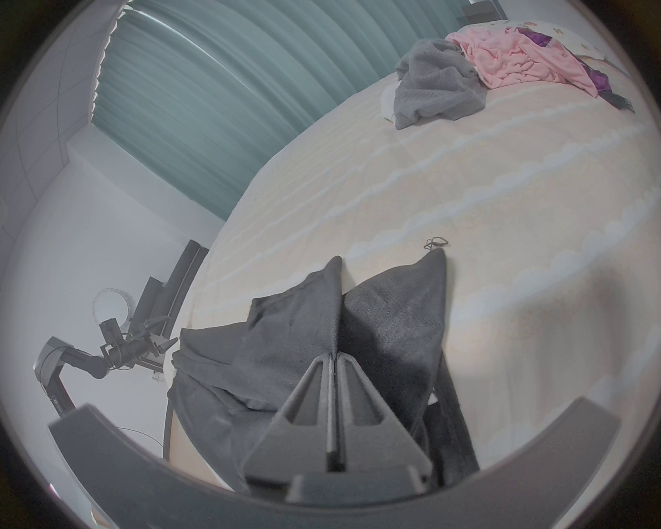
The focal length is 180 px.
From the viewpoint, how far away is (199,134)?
123.7cm

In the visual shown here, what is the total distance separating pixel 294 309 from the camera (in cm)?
15.8

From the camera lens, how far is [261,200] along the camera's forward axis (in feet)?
1.782

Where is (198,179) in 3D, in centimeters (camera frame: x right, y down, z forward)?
(-157.8, -100.6, 169.1)

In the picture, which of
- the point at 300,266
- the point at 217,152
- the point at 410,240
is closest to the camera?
the point at 410,240

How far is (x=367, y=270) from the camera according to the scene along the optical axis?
0.479 feet

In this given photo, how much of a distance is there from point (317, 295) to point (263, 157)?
1813 millimetres

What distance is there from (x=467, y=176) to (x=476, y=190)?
0.065 ft

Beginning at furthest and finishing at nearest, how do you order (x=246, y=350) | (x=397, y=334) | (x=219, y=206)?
1. (x=219, y=206)
2. (x=246, y=350)
3. (x=397, y=334)

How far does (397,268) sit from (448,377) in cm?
7.4

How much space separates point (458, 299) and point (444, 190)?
9.6 centimetres

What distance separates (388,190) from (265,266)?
0.682 feet

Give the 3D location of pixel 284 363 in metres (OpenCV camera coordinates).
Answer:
(-0.038, 0.081, 0.132)

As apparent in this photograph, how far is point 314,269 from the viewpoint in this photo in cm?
19.0

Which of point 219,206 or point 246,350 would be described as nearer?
point 246,350

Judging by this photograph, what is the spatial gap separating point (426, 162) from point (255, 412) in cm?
30.4

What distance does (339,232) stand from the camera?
0.640 ft

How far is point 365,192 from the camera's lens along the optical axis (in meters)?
0.202

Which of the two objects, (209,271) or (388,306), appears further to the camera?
(209,271)

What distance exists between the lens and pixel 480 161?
0.118 m

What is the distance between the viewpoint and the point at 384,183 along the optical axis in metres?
0.187

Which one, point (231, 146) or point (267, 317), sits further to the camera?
point (231, 146)

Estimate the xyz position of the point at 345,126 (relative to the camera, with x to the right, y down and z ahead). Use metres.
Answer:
(0.042, -0.379, 0.418)
